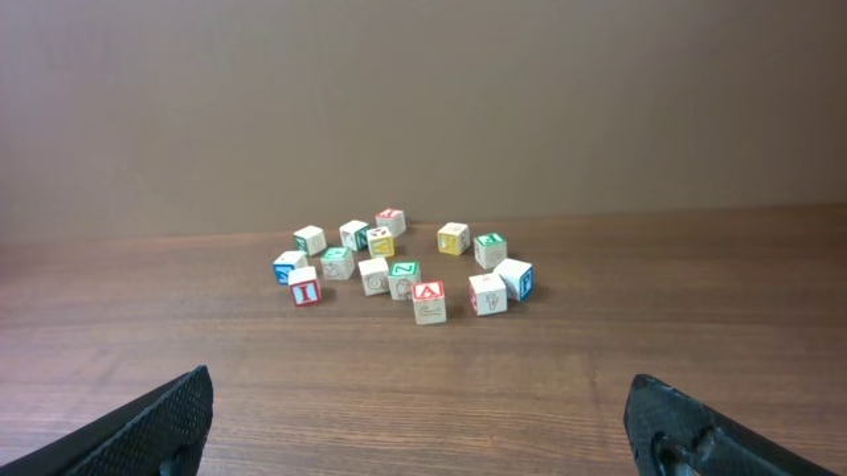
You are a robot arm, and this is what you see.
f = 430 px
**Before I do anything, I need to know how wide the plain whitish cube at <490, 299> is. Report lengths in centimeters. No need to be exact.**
My estimate is 3 cm.

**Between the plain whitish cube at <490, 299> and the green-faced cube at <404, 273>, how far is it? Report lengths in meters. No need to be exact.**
They're about 0.10 m apart.

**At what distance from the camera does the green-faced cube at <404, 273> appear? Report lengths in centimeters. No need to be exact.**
Its depth is about 46 cm.

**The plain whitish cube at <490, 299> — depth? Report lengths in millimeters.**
I'd estimate 416 mm.

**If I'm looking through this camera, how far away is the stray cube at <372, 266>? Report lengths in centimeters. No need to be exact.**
48 cm from the camera.

